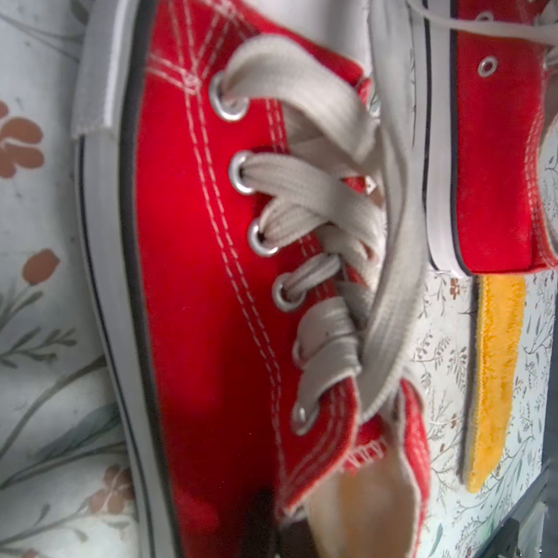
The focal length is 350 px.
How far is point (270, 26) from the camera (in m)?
0.086
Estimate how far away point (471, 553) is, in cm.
34.5
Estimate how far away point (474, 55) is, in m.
0.177
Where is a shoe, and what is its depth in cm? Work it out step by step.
Pixel: (255, 285)
Endpoints: (99, 318), (418, 293)
Size in pixels = √((418 - 99)² + (318 - 293)²) = 320 px
Actual size ≈ 7.6 cm
Depth = focal length × actual size / size in pixels = 350 × 7.6 / 320 = 8.3 cm
